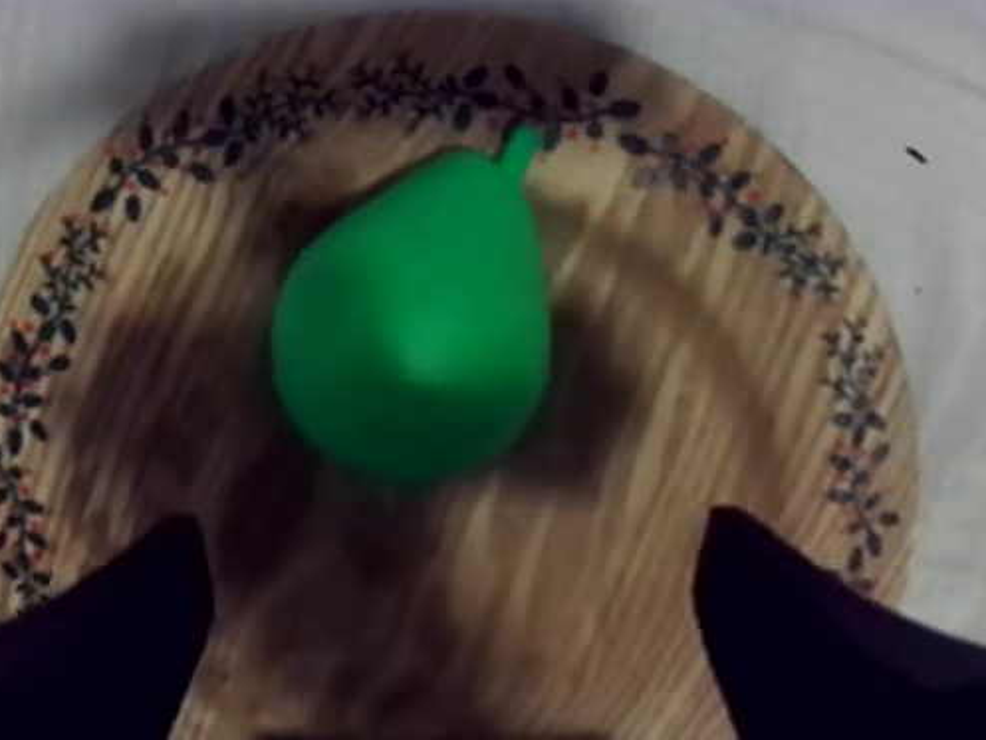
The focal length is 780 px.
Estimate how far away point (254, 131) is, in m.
0.19
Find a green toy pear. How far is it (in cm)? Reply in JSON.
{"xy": [413, 310], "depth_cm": 16.2}
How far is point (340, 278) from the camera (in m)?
0.16
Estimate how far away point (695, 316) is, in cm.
21.1
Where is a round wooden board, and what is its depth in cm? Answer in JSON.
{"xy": [473, 614], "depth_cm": 22.6}
